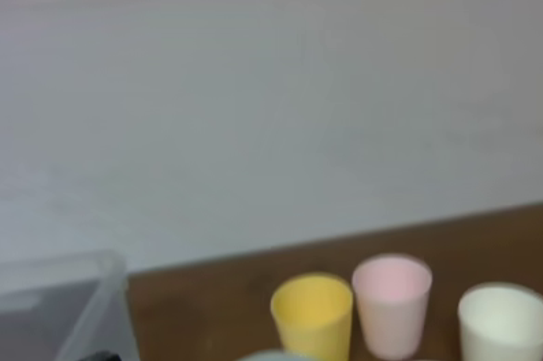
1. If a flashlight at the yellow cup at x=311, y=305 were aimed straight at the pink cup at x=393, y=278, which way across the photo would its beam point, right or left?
right
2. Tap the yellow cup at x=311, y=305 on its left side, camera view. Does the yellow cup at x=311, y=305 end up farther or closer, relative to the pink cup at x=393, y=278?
closer
